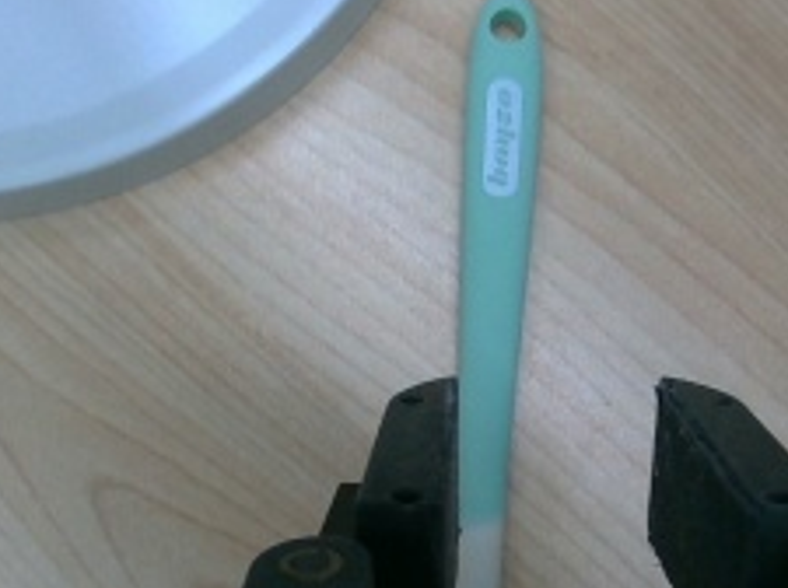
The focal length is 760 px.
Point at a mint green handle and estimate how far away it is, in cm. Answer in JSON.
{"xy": [502, 138], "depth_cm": 15.2}
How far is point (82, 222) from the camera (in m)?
0.15
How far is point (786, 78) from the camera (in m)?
0.16
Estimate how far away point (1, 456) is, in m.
0.15
